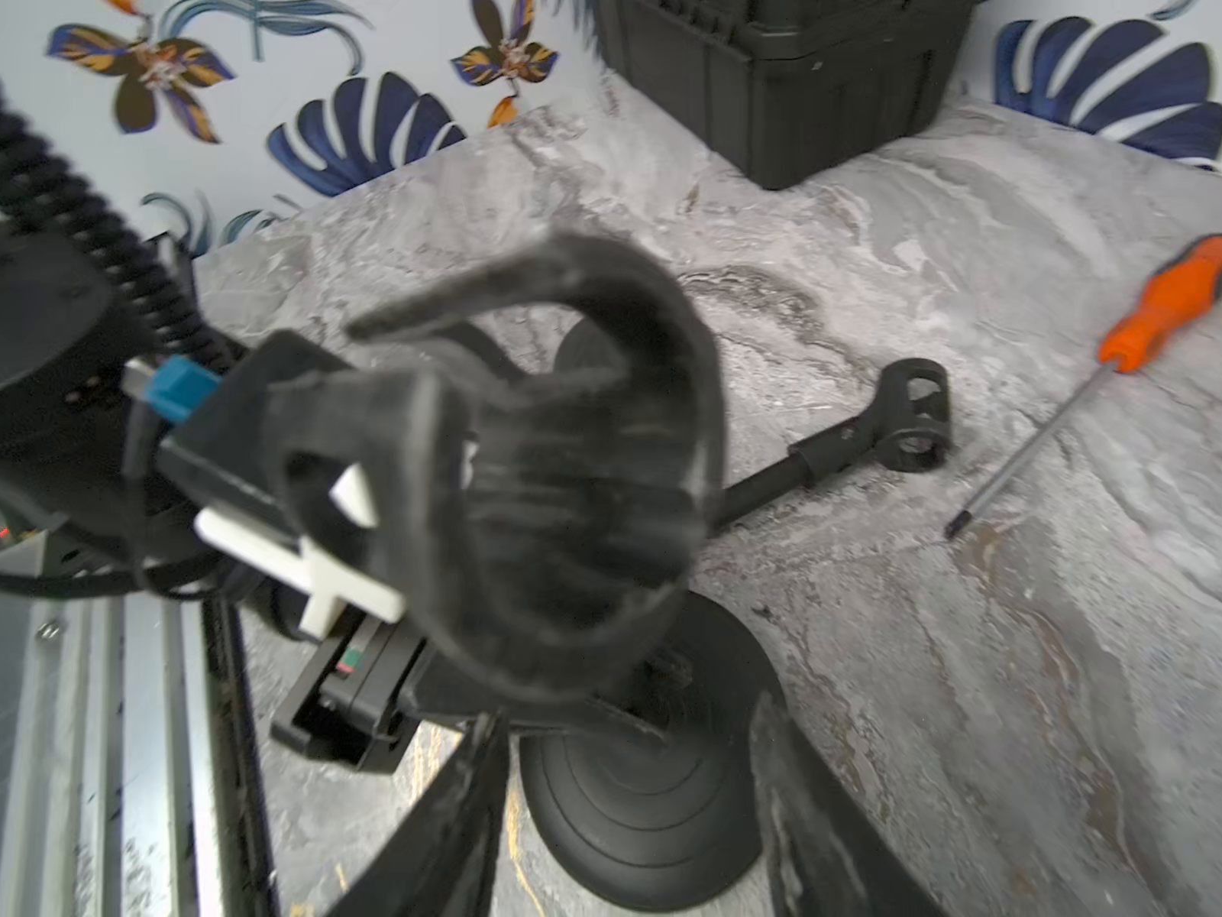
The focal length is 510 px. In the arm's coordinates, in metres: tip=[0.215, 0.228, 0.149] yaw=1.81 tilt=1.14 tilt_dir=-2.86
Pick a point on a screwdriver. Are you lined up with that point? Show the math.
Screwdriver: pixel (1184, 288)
Going straight down, the gripper lands at: (671, 817)
Error right in the image: about 0.300 m
Error up in the image: about 0.229 m
Image right, in the arm's axes = (cos(yaw), sin(yaw)) = (cos(1.81), sin(1.81)) = (-0.237, 0.972)
Image up, in the arm's axes = (-sin(yaw), cos(yaw)) = (-0.972, -0.237)
Move = error right * image right + error up * image up = 0.300 * (-0.237, 0.972) + 0.229 * (-0.972, -0.237) = (-0.294, 0.237) m
Target = tip + move = (0.215, 0.228) + (-0.294, 0.237) = (-0.079, 0.465) m
Length of the move = sqrt((-0.294)^2 + 0.237^2) = 0.378 m
Lined up (within 0.02 m)? 0.378 >= 0.02, so no
